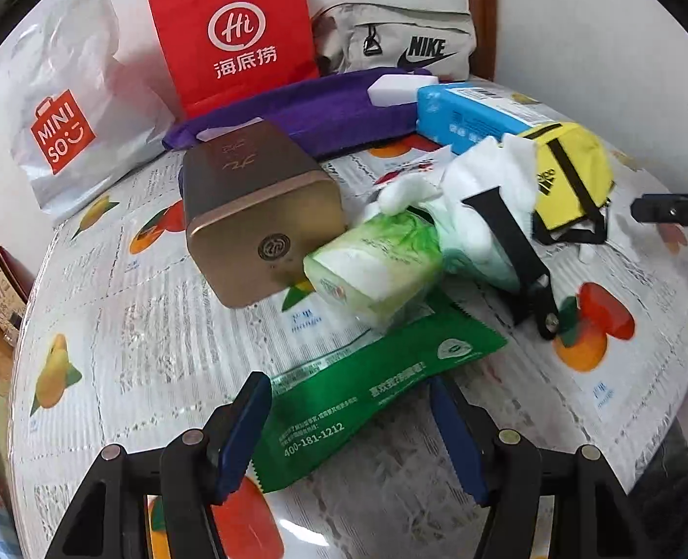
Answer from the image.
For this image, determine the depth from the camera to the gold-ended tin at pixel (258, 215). 5.4 inches.
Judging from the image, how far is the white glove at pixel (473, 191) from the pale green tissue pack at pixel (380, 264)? 3.0 inches.
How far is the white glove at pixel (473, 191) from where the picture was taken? 6.3 inches.
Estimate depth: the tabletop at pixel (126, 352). 6.0 inches.
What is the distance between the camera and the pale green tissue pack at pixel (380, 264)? 5.6 inches.
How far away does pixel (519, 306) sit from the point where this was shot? 5.8 inches.
